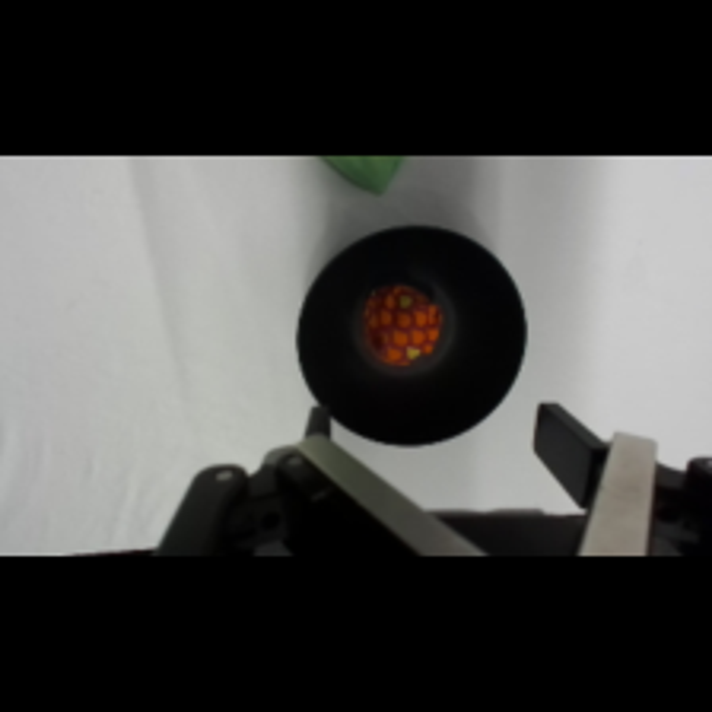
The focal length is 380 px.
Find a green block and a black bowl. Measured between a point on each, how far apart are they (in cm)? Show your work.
Green block: at (373, 173), depth ≈ 29.6 cm
Black bowl: at (475, 360), depth ≈ 34.2 cm
Difference in the image plane ≈ 17.2 cm
Depth difference = 34.2 - 29.6 = 4.6 cm
Straight-line distance = √(difference in the image plane² + depth difference²) = √(17.2² + 4.6²) = 17.8 cm
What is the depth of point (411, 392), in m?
0.357
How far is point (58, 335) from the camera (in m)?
0.355
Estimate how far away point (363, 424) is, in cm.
33.0
